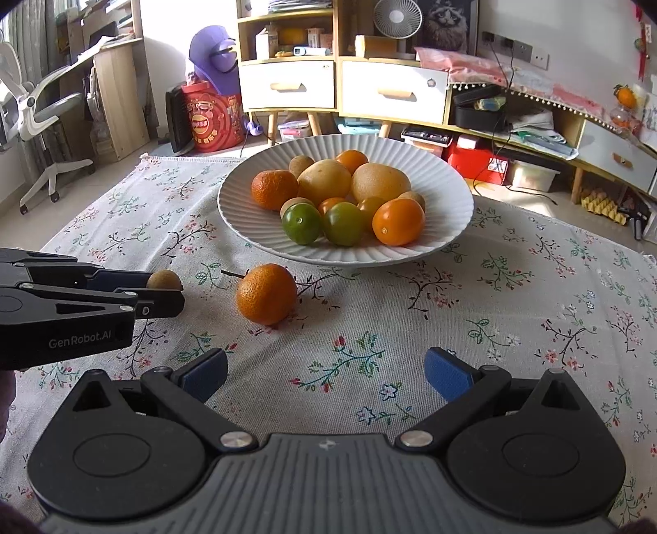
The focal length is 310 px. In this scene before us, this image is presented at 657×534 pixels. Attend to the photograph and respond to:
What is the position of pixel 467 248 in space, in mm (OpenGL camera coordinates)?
(118, 25, -236)

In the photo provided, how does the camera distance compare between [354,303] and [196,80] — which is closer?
[354,303]

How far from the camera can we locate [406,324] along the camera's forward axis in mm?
179

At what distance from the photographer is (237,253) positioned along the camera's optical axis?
23.6 cm

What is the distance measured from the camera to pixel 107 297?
0.400ft

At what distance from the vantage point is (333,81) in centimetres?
90.5

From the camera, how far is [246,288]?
0.557 feet

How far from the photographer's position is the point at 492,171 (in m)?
0.97

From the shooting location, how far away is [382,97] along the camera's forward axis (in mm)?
903

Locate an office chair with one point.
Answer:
[37, 119]

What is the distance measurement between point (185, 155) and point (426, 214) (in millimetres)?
1363

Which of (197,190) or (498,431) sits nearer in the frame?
(498,431)

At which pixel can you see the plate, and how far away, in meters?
[452,197], 0.231 meters

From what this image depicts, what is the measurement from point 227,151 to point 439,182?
122.4cm

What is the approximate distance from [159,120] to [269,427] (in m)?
1.92

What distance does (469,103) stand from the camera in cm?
82.2

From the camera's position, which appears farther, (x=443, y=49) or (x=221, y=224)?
(x=443, y=49)

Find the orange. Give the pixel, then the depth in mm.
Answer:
[266, 294], 168 mm

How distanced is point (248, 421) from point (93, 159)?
2.01 meters

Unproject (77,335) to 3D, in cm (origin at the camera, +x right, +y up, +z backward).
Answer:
(-10.1, -2.3, -9.3)
